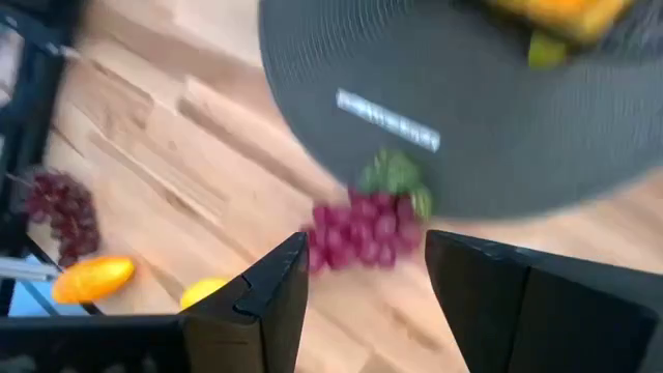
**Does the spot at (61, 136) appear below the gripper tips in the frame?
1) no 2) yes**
1)

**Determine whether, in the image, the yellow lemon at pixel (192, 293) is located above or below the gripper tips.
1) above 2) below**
2)

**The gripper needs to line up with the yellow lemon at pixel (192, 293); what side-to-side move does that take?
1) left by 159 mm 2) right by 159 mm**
1)

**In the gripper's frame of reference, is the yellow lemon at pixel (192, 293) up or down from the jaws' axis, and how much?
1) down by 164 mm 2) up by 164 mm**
1)

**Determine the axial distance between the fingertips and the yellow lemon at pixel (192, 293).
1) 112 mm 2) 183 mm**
2)

